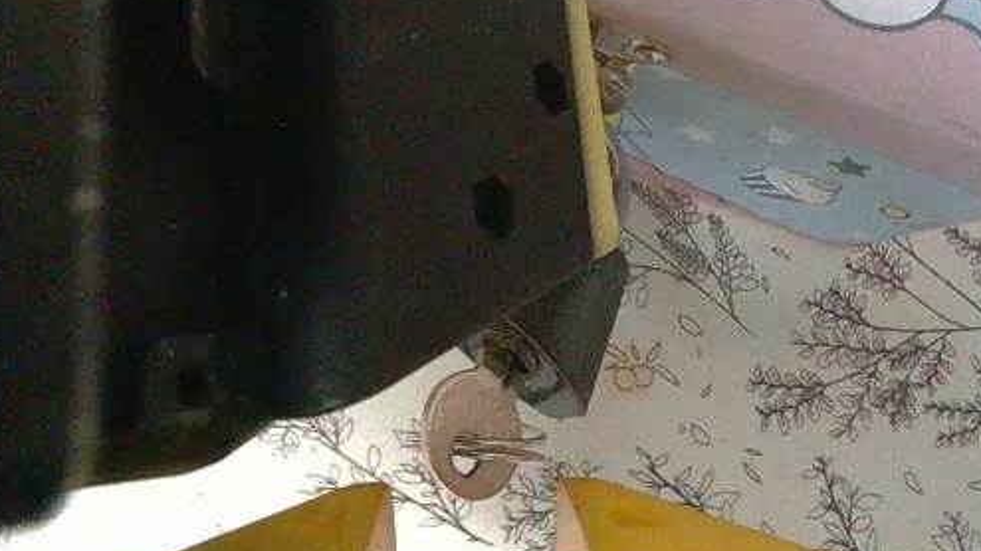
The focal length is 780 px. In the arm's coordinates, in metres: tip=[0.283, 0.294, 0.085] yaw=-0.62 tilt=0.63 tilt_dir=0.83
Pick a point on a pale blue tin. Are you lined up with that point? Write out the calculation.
Pale blue tin: at (859, 8)
Going straight down, the gripper lands at: (443, 458)
Offset right in the picture ≈ 0.053 m
Offset up in the picture ≈ 0.066 m
Picture right, in the arm's axes = (cos(yaw), sin(yaw)) = (cos(-0.62), sin(-0.62)) = (0.814, -0.581)
Picture up, in the arm's axes = (-sin(yaw), cos(yaw)) = (0.581, 0.814)
Move = offset right * picture right + offset up * picture up = 0.053 * (0.814, -0.581) + 0.066 * (0.581, 0.814) = (0.081, 0.023) m
New position = tip + move = (0.283, 0.294) + (0.081, 0.023) = (0.364, 0.317) m
Length of the move = sqrt(0.081^2 + 0.023^2) = 0.084 m
Lined up (within 0.02 m)? 0.084 >= 0.02, so no
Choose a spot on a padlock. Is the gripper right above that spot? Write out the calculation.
Padlock: at (565, 330)
Going straight down, the gripper lands at: (443, 458)
Offset right in the picture ≈ 0.013 m
Offset up in the picture ≈ 0.023 m
Picture right, in the arm's axes = (cos(yaw), sin(yaw)) = (cos(-0.62), sin(-0.62)) = (0.814, -0.581)
Picture up, in the arm's axes = (-sin(yaw), cos(yaw)) = (0.581, 0.814)
Move = offset right * picture right + offset up * picture up = 0.013 * (0.814, -0.581) + 0.023 * (0.581, 0.814) = (0.024, 0.011) m
New position = tip + move = (0.283, 0.294) + (0.024, 0.011) = (0.307, 0.305) m
Length of the move = sqrt(0.024^2 + 0.011^2) = 0.026 m
Lined up (within 0.02 m)? 0.026 >= 0.02, so no
